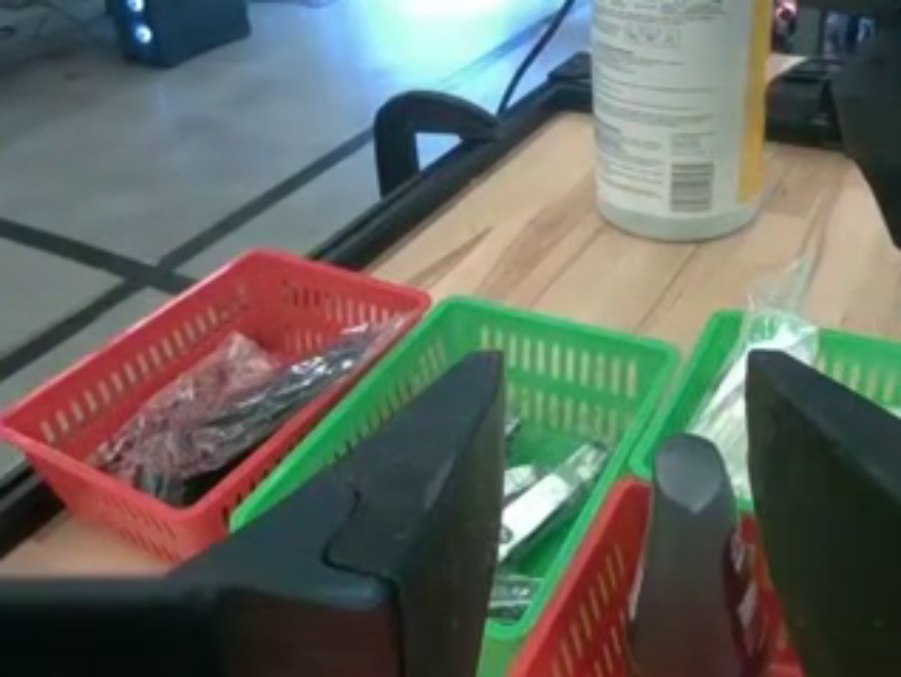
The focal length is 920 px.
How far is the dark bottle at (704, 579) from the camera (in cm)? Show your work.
Actual size ≈ 3.1 cm
Edges: (638, 579), (752, 579)
Size in the image = 752 - 638 = 114 px
Depth = focal length × actual size / size in the image = 920 × 3.1 / 114 = 25.0 cm
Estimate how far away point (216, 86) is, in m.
3.35
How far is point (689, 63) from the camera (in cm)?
50.9
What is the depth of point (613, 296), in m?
0.52
